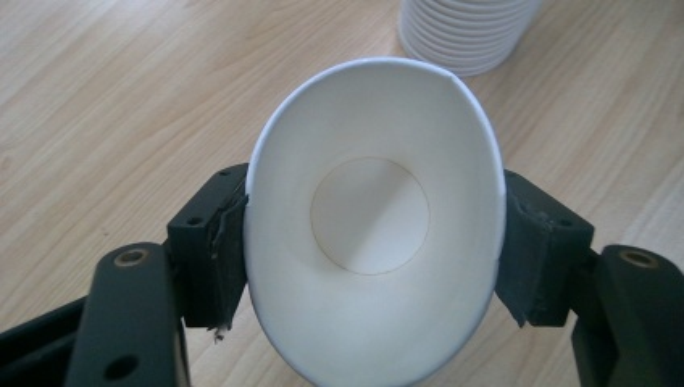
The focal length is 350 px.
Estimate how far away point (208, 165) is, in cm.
20.7
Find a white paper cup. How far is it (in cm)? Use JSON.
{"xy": [458, 34], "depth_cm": 17.3}
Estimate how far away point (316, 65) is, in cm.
21.7
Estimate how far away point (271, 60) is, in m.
0.221
